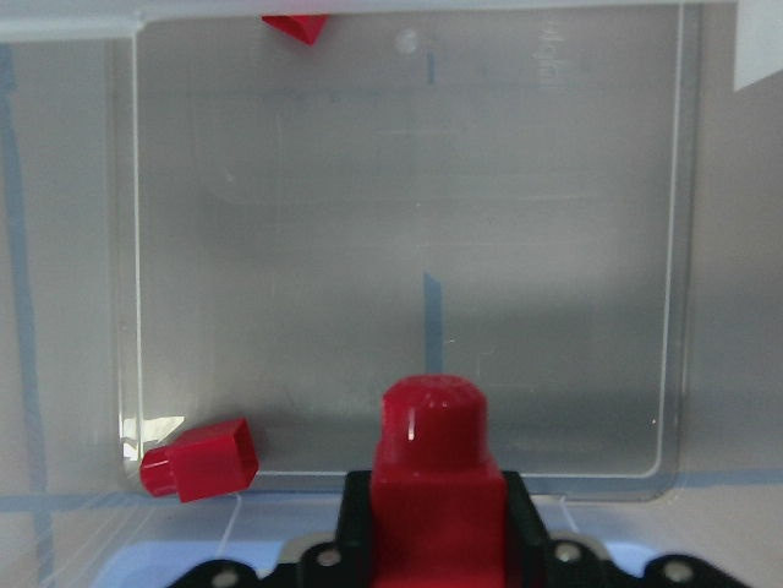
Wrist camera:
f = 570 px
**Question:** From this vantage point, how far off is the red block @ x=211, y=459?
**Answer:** 298 millimetres

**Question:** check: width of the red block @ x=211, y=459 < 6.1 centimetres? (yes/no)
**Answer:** yes

